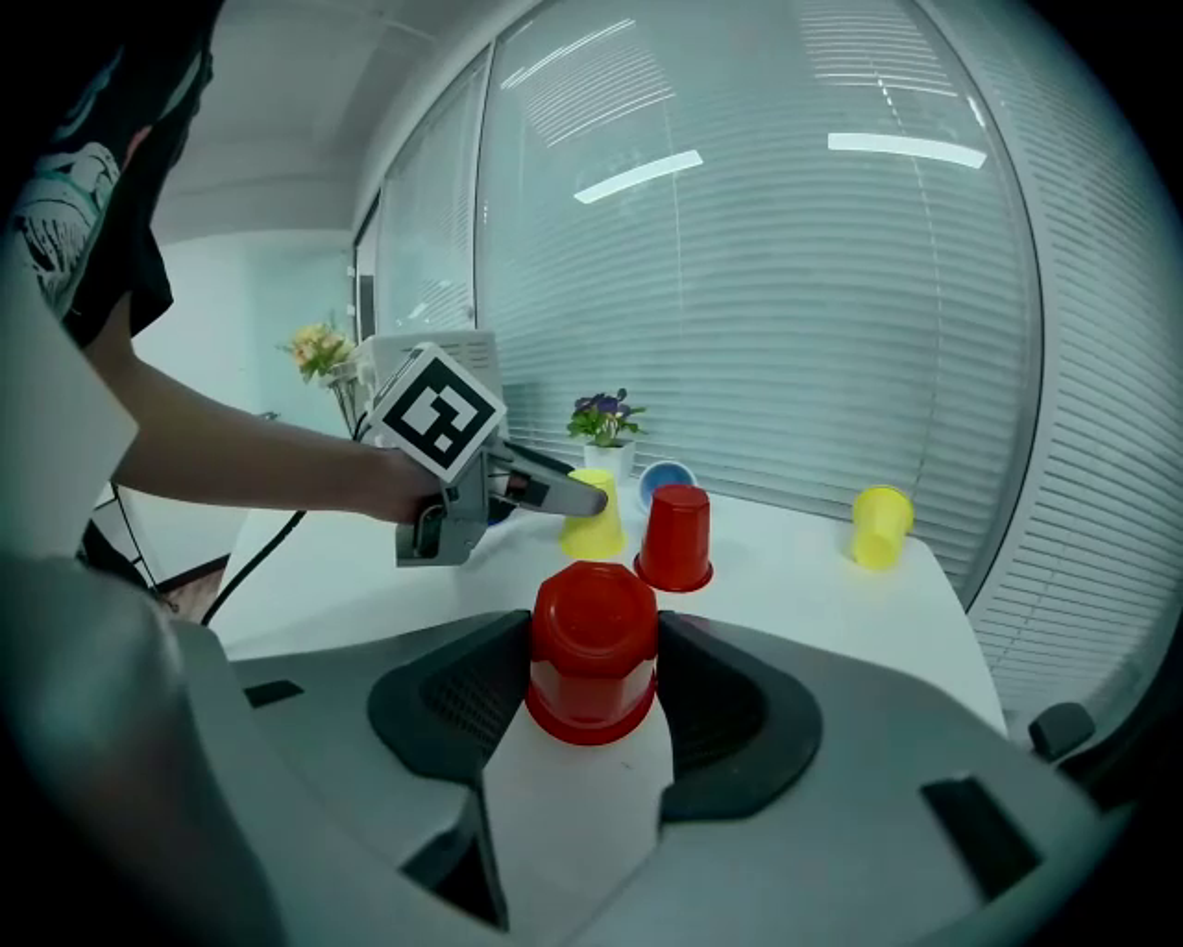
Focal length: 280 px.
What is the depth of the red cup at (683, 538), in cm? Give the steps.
Physical size: about 5.2 cm
Opposite edges: (646, 538), (708, 538)
Size in the image = 708 - 646 = 62 px
Distance from the camera = focal length * physical size / size in the image = 280 * 5.2 / 62 = 23.5 cm
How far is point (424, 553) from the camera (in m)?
0.198
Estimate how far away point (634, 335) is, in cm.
44.4
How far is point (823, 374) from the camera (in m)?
0.294
